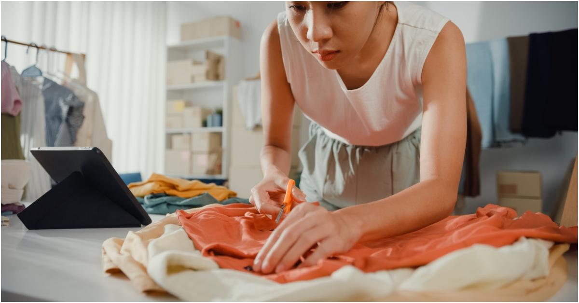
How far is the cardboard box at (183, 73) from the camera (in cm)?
414.5
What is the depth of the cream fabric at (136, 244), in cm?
51.2
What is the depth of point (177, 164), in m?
4.051
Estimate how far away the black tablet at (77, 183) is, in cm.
84.1
